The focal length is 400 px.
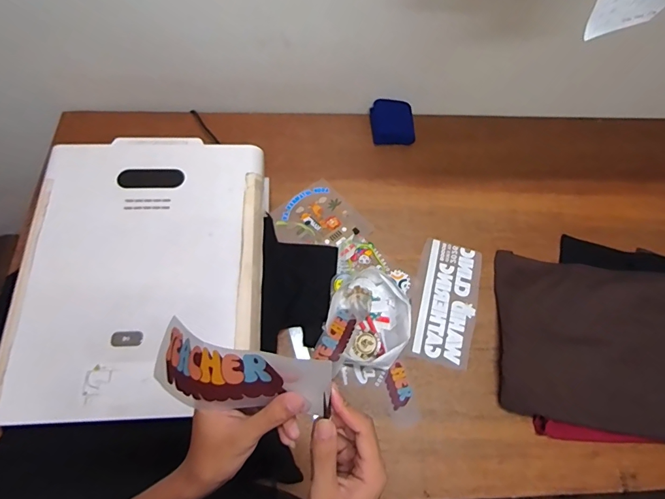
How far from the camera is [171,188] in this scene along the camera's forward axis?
762 millimetres

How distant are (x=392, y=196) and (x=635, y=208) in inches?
25.36

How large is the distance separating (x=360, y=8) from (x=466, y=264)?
2.044 ft

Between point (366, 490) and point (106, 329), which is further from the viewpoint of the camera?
point (106, 329)

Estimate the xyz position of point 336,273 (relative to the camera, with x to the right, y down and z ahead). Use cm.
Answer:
(0.8, 5.4, 88.9)

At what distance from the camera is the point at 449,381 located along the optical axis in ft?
2.691

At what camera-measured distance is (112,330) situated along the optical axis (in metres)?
0.650

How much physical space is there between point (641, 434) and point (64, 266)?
1100 mm

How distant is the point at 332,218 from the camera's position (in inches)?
37.70

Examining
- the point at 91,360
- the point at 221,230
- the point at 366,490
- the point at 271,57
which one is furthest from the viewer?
the point at 271,57

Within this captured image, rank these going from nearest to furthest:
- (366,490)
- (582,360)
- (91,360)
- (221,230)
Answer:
(366,490)
(91,360)
(221,230)
(582,360)

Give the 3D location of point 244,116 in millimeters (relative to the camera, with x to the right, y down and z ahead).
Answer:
(-233, -353, 1068)

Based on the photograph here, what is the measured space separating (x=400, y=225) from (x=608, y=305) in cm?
46.0

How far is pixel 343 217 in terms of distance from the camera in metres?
0.960

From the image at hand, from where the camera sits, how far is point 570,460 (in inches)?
30.38

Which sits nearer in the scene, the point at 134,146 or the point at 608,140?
the point at 134,146

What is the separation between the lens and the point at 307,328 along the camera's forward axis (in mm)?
828

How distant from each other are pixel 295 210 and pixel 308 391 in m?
0.657

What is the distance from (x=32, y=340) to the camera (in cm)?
63.7

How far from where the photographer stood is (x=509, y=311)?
87.7 cm

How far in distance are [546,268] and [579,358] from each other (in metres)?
0.204

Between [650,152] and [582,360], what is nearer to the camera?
[582,360]

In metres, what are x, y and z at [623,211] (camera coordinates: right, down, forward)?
(0.751, -0.097, 1.038)
